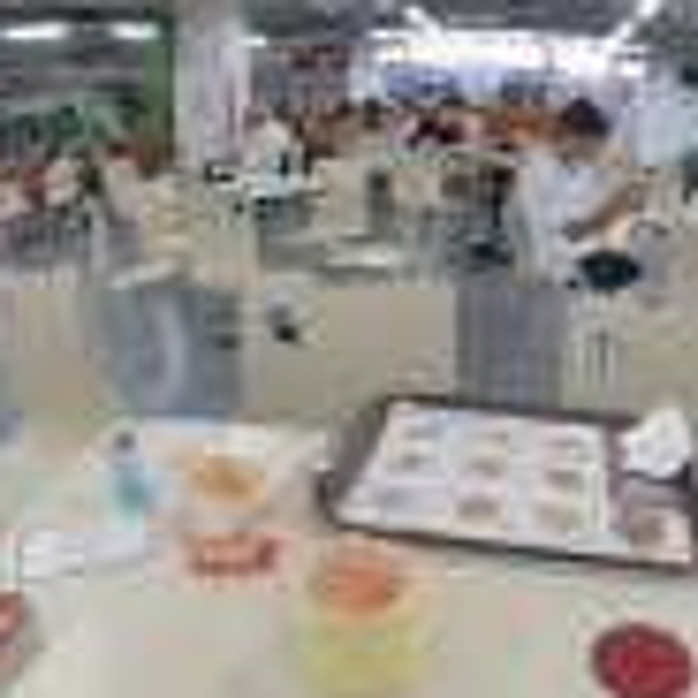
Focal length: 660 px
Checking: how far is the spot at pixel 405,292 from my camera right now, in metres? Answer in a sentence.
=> The spot at pixel 405,292 lies at roughly 1.038 m from the camera.
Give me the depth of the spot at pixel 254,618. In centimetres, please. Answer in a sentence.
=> The z-distance from the camera to the spot at pixel 254,618 is 53.6 cm.
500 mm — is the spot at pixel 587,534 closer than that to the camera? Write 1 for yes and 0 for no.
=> 0
